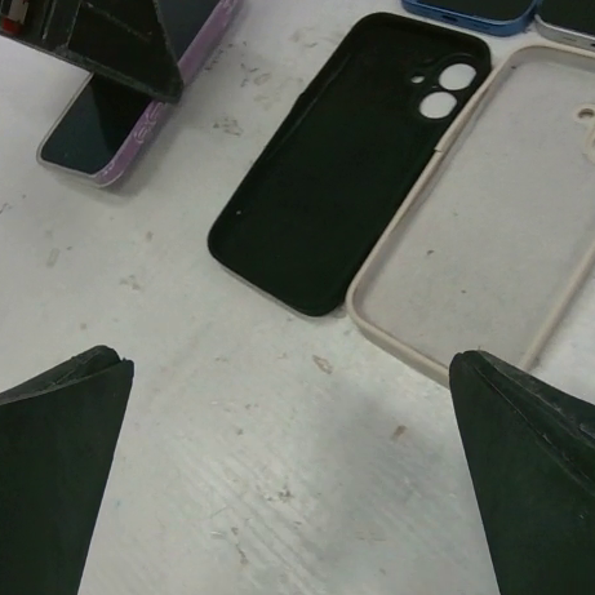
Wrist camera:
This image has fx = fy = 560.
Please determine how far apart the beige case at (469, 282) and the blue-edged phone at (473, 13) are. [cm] 13.8 cm.
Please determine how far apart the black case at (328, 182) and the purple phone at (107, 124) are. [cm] 14.0 cm.
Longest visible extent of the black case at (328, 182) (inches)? 6.0 in.
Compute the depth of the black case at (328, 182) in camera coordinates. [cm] 26.4 cm.
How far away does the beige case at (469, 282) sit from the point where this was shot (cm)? 22.6 cm.
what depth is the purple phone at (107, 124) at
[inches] 12.5 in.
